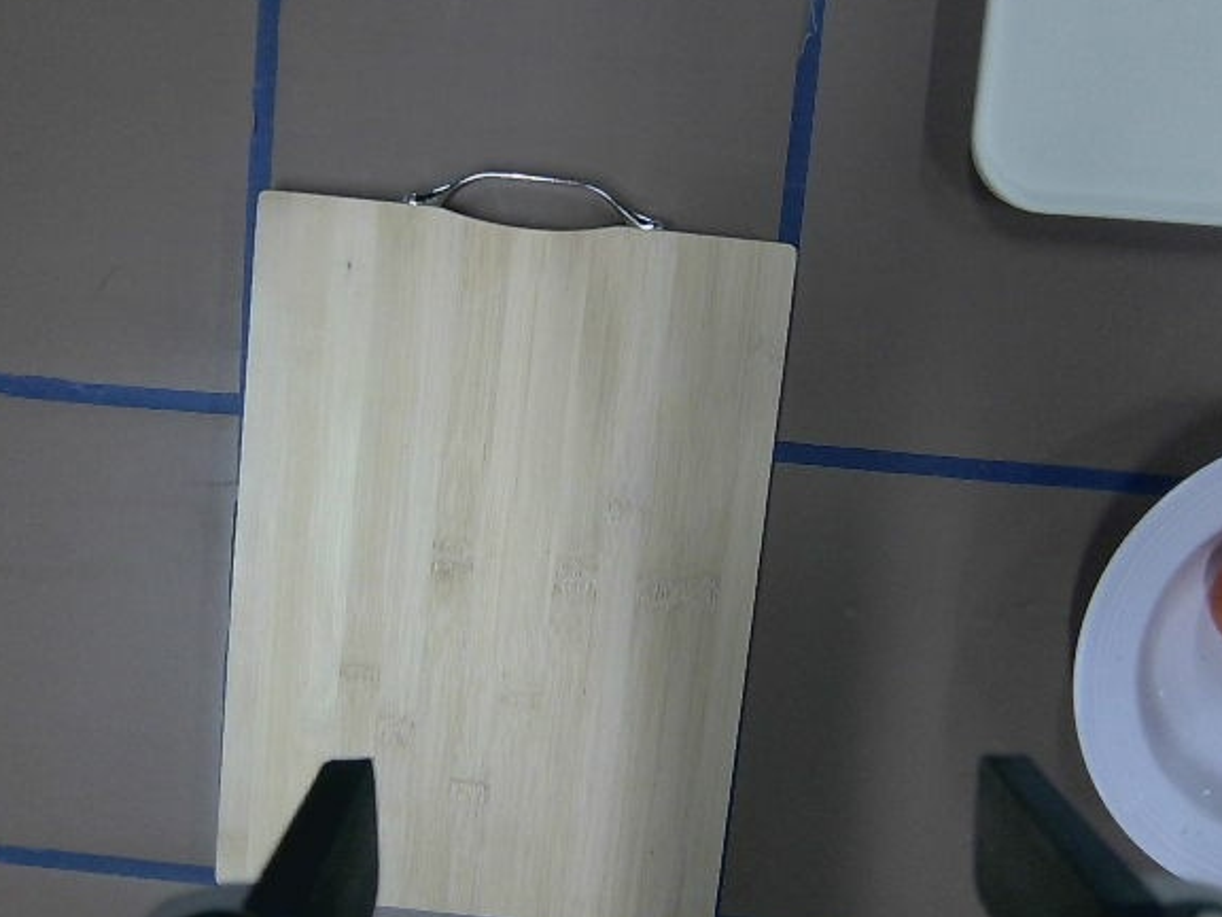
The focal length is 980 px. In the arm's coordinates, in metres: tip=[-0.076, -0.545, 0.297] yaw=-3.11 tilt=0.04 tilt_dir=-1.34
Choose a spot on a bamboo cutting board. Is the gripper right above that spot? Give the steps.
Bamboo cutting board: at (508, 436)
Where the gripper would land: (628, 504)
Gap right in the picture: about -0.054 m
Gap up in the picture: about 0.034 m
Picture right, in the arm's axes = (cos(yaw), sin(yaw)) = (cos(-3.11), sin(-3.11)) = (-1.000, -0.032)
Picture up, in the arm's axes = (-sin(yaw), cos(yaw)) = (0.032, -1.000)
Move = gap right * picture right + gap up * picture up = -0.054 * (-1.000, -0.032) + 0.034 * (0.032, -1.000) = (0.055, -0.032) m
Target = tip + move = (-0.076, -0.545) + (0.055, -0.032) = (-0.021, -0.577) m
Length of the move = sqrt(0.055^2 + (-0.032)^2) = 0.064 m
Lined up (within 0.02 m)? 0.064 >= 0.02, so no
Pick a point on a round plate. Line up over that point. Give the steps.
Round plate: at (1167, 697)
Where the gripper would land: (628, 504)
Gap right in the picture: about 0.251 m
Gap up in the picture: about -0.097 m
Picture right, in the arm's axes = (cos(yaw), sin(yaw)) = (cos(-3.11), sin(-3.11)) = (-1.000, -0.032)
Picture up, in the arm's axes = (-sin(yaw), cos(yaw)) = (0.032, -1.000)
Move = gap right * picture right + gap up * picture up = 0.251 * (-1.000, -0.032) + (-0.097) * (0.032, -1.000) = (-0.254, 0.089) m
Target = tip + move = (-0.076, -0.545) + (-0.254, 0.089) = (-0.330, -0.456) m
Length of the move = sqrt((-0.254)^2 + 0.089^2) = 0.269 m
Lined up already (within 0.02 m)? 0.269 >= 0.02, so no
